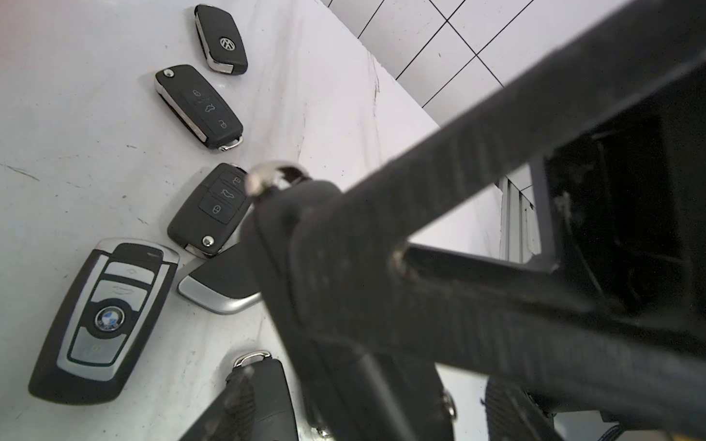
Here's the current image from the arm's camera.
farther object (pixel (119, 288) | pixel (256, 124)) = pixel (256, 124)
pixel (277, 128) or pixel (36, 102) in front = pixel (36, 102)
pixel (63, 14) depth (centimetres) = 22.1
camera depth of pixel (31, 254) (centimetres) = 16.6
